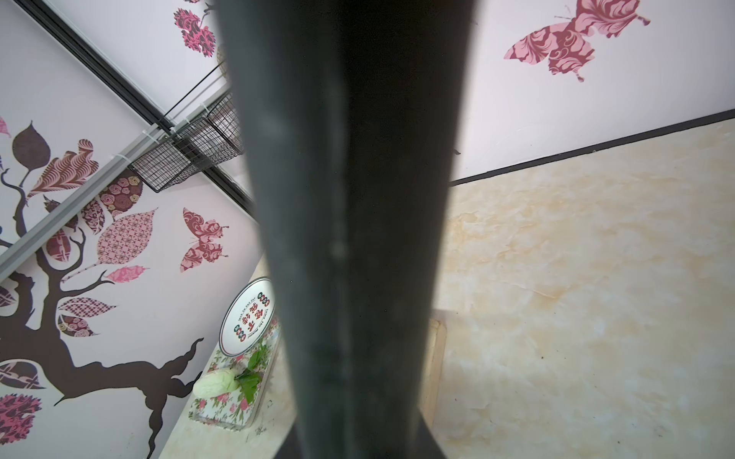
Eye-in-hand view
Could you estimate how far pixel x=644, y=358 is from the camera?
11.7 inches.

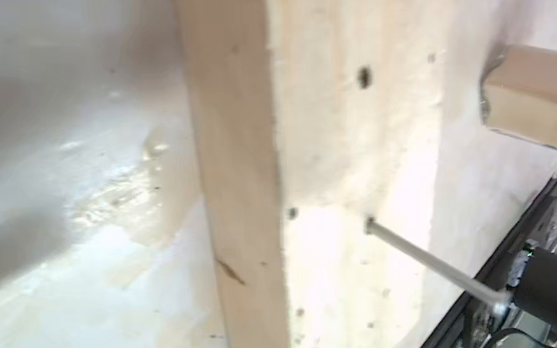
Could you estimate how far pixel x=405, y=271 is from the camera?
6.6 inches.

